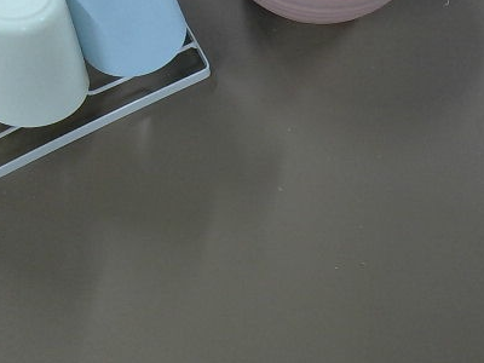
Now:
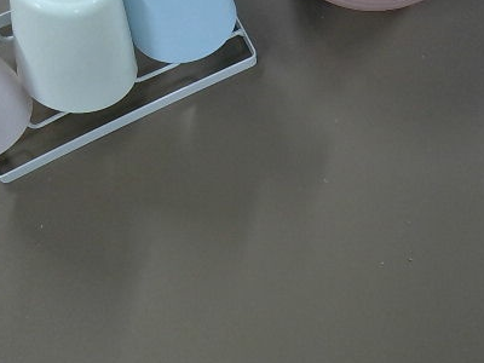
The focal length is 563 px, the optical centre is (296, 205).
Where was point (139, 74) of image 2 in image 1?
[91, 87]
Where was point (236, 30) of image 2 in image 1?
[188, 44]
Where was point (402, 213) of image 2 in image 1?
[354, 219]
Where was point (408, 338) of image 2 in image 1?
[361, 340]
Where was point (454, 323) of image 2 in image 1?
[405, 324]
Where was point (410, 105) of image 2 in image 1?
[361, 114]
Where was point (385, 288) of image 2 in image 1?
[339, 292]
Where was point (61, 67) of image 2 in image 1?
[10, 83]
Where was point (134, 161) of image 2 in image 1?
[90, 173]
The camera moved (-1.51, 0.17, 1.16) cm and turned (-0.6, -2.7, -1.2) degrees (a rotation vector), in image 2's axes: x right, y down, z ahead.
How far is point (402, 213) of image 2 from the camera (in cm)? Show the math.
Match in image 1: (354, 219)
Lens distortion: small
Without the rotation = (354, 219) rotated by (0.6, 2.7, 1.2) degrees = (381, 215)
Parallax in x = 381 - 402 = -21 px
Pixels from centre = 381 - 296 = 85 px
Depth = (focal length * move right - pixels from centre * move ahead) / parallax = (563 * (-1.51) - 85 * 1.16) / (-21) = (-850.13 - 98.6) / (-21) = -948.73 / (-21) = 45.2 cm
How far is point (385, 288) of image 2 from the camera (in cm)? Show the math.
Match in image 1: (339, 292)
Lens distortion: small
Without the rotation = (339, 292) rotated by (0.6, 2.7, 1.2) degrees = (364, 288)
Parallax in x = 364 - 385 = -21 px
Pixels from centre = 364 - 296 = 68 px
Depth = (focal length * move right - pixels from centre * move ahead) / parallax = (563 * (-1.51) - 68 * 1.16) / (-21) = (-850.13 - 78.88) / (-21) = -929.01 / (-21) = 44.2 cm
